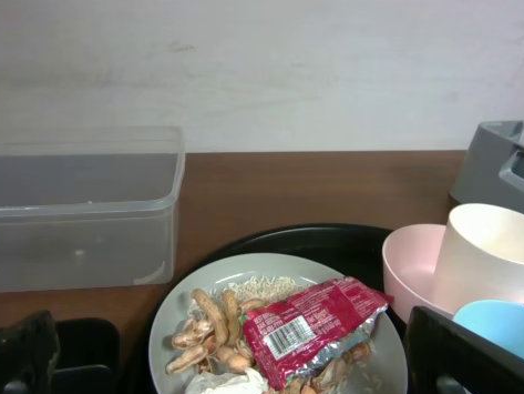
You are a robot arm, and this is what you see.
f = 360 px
The Euclidean distance from the gripper fingertips to the pink bowl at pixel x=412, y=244 is 30.0cm.
The Euclidean distance from the gripper fingertips to the red wrapper is 17.1cm.
The Euclidean distance from the gripper fingertips to the blue cup is 21.1cm.
The Euclidean distance from the gripper fingertips to the grey plate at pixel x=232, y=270 is 24.4cm.
